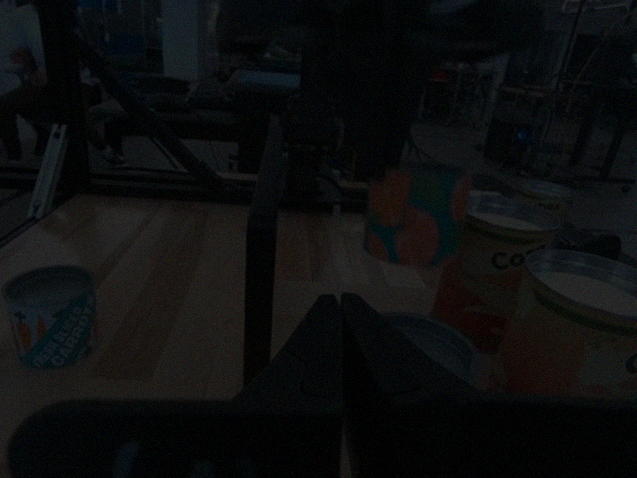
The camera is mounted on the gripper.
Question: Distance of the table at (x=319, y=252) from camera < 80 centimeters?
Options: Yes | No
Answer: Yes

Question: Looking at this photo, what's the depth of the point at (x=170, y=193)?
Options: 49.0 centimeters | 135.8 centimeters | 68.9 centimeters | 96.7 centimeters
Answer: 68.9 centimeters

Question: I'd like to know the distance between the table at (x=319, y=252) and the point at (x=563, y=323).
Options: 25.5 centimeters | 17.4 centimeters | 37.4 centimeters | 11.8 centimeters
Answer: 37.4 centimeters

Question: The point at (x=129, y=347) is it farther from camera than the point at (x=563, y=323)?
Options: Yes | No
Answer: Yes

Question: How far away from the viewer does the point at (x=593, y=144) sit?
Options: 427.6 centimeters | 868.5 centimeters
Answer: 427.6 centimeters

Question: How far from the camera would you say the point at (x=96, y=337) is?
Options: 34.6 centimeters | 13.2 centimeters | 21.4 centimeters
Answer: 34.6 centimeters

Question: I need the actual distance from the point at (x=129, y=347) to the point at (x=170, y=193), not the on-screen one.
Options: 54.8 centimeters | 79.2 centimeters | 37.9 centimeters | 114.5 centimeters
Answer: 37.9 centimeters

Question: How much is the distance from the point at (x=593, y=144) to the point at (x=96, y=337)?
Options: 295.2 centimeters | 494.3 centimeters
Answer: 494.3 centimeters

